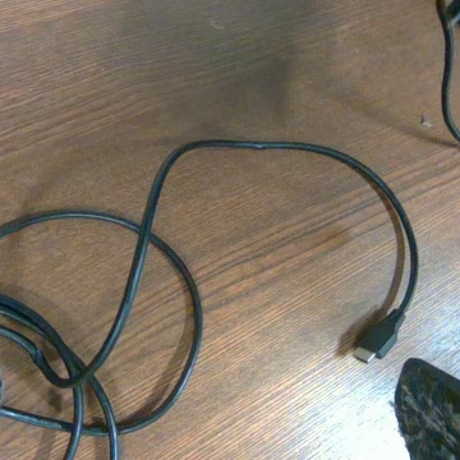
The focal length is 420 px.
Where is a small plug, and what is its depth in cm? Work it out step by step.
Pixel: (377, 340)
Opposite edges: (360, 360), (402, 312)
Apparent span = √((402 − 360)² + (360 − 312)²) = 64 px
Physical span ≈ 4.9 cm
Depth = focal length × physical span ÷ apparent span = 420 × 4.9 ÷ 64 = 32.2 cm
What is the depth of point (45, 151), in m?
0.302
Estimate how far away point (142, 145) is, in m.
0.320
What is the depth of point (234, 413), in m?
0.278
